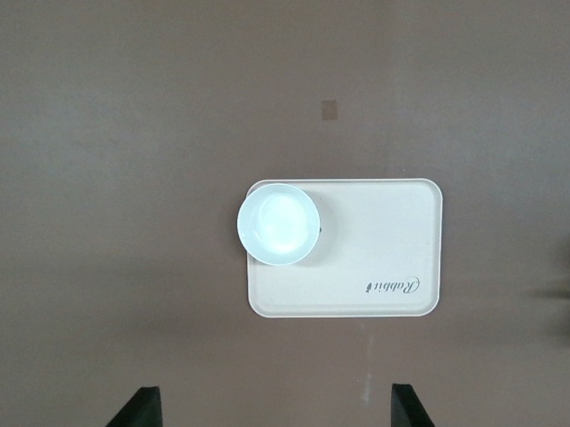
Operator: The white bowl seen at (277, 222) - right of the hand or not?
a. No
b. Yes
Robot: a
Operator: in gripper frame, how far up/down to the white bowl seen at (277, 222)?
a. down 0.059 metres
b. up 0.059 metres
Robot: b
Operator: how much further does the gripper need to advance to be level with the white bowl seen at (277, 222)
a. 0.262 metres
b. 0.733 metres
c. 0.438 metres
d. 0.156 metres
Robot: c
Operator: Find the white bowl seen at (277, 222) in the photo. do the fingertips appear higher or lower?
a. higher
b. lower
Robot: b
